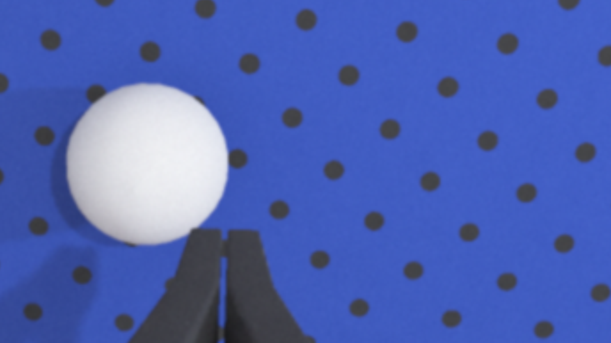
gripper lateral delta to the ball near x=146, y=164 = left by 2.6 cm
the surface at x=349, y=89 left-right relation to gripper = right
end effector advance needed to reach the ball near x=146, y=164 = 9.9 cm
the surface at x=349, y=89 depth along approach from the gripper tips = 15.4 cm
